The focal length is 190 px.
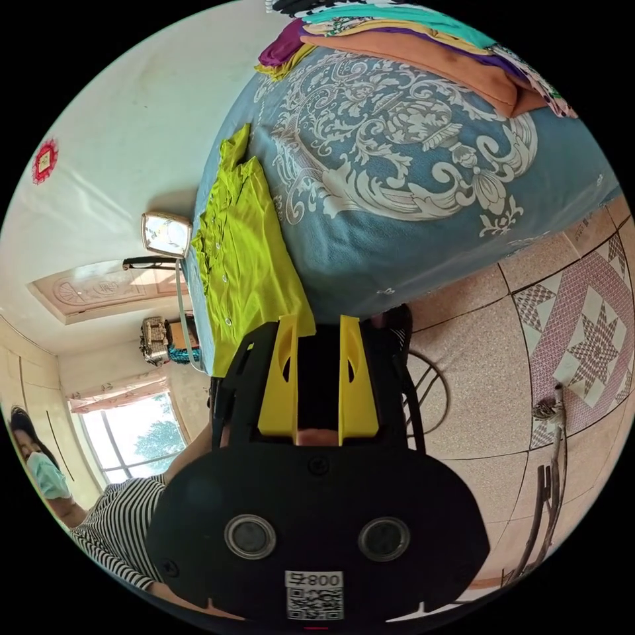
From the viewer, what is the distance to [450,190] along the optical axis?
0.388 feet

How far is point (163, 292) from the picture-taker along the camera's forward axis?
2.06 m

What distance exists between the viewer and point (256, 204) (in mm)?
349

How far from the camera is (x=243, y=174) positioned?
1.209 feet

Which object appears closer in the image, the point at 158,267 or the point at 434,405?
the point at 434,405

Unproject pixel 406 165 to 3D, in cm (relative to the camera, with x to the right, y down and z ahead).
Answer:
(8.5, -15.4, 13.2)

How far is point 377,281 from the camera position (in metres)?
0.24

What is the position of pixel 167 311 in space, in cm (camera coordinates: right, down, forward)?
(-242.6, -17.3, 235.5)

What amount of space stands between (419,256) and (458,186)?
0.09 meters

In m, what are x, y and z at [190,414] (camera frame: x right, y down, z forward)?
(-2.578, 1.831, 2.884)

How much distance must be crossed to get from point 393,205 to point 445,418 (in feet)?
3.12

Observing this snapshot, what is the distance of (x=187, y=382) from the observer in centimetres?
303.7

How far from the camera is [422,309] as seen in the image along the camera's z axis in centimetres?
73.3

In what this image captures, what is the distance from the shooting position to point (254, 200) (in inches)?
14.03

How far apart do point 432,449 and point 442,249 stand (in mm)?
1067

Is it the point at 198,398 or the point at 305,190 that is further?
the point at 198,398

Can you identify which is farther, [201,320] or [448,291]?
[201,320]

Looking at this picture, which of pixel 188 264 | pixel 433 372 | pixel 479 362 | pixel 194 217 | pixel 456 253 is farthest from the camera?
pixel 188 264

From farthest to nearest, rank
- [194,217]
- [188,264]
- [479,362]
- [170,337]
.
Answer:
[170,337], [188,264], [194,217], [479,362]

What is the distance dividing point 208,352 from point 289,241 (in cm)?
105.6

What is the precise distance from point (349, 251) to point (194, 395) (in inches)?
163.23

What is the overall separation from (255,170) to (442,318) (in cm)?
81.5
